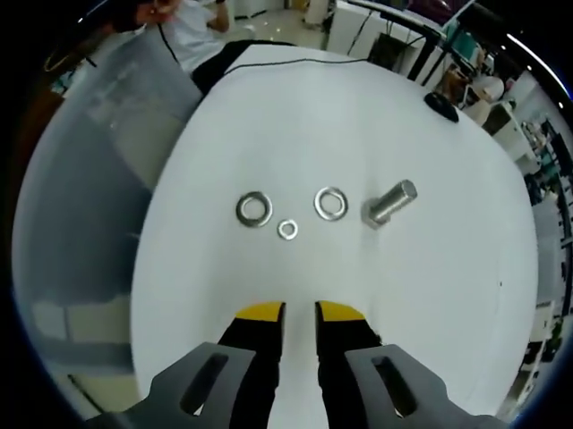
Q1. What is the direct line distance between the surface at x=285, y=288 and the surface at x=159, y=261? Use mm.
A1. Approx. 131 millimeters

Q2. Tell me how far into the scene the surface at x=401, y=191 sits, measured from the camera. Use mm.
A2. Approx. 128 millimeters

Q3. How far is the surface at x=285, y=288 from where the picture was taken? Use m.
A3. Approx. 0.161 meters

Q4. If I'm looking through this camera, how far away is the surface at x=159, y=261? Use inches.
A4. Approx. 6.2 inches

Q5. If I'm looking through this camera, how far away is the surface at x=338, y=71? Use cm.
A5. Approx. 27.6 centimeters

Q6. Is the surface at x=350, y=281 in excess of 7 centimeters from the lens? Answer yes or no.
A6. Yes

